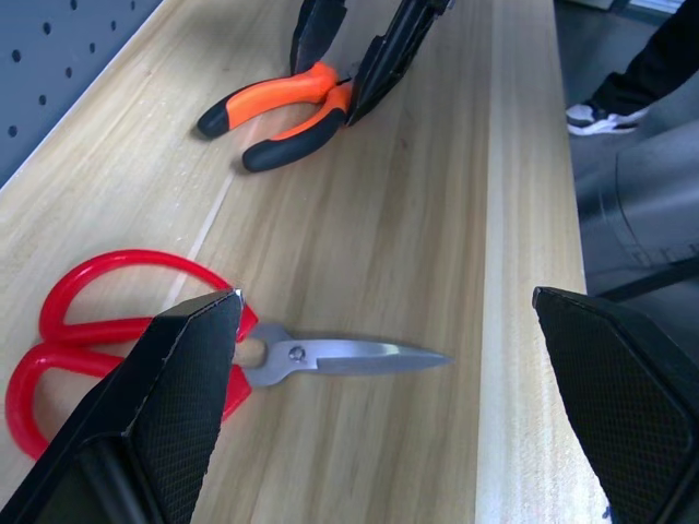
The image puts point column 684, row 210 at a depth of 0.31 meters.
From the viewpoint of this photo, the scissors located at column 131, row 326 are 0.17 meters away.
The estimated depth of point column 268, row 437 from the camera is 0.16 meters.
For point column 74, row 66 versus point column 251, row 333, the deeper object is point column 74, row 66.
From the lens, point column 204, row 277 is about 0.19 meters away.
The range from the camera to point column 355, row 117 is 0.24 meters.
